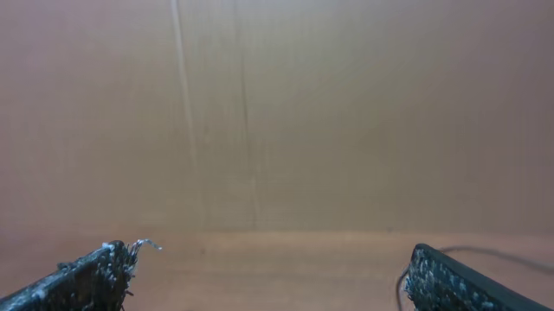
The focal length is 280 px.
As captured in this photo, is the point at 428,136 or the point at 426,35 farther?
the point at 428,136

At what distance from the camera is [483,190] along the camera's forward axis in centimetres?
55.5

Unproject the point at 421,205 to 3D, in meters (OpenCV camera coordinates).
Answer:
(0.307, 0.107, 0.584)

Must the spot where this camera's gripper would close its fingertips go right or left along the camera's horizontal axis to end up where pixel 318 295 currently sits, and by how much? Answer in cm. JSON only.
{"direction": "right", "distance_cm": 6.9}

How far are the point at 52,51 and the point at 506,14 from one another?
958mm

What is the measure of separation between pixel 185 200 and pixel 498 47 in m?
0.716

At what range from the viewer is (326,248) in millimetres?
566

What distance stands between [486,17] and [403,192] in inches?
13.79

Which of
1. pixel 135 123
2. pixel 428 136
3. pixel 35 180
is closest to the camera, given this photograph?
pixel 428 136

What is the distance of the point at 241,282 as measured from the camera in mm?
486

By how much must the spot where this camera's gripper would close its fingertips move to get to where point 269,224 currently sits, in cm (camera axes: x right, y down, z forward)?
(-1.1, 13.0, 56.4)

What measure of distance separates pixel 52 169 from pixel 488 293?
0.942 m

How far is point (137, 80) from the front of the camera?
64.5cm

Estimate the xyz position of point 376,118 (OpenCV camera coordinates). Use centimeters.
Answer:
(20.6, -7.1, 56.4)

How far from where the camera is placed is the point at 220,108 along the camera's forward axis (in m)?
0.622

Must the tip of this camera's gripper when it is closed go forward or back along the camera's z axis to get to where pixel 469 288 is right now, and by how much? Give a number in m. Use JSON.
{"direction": "back", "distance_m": 0.028}

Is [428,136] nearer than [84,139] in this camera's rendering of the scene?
Yes

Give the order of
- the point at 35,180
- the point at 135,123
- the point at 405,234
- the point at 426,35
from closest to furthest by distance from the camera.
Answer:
1. the point at 426,35
2. the point at 405,234
3. the point at 135,123
4. the point at 35,180

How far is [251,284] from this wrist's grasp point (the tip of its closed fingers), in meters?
0.430

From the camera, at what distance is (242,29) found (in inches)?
22.67

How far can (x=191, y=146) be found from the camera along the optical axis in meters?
0.655

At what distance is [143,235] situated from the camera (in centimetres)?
69.2

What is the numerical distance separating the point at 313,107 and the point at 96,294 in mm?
539

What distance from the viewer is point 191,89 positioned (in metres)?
0.625

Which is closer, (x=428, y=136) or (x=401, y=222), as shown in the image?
(x=428, y=136)

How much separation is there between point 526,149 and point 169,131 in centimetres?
73.6

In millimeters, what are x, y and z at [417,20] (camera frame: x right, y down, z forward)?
(263, -247, 512)
